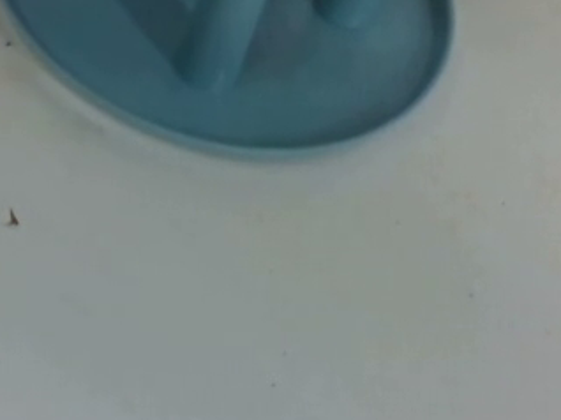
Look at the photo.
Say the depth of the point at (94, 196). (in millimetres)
366
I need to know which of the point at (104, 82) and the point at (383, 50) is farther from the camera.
point at (383, 50)
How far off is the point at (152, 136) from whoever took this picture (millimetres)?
388
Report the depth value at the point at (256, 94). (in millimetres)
414
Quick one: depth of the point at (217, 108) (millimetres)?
403
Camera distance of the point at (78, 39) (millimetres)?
399
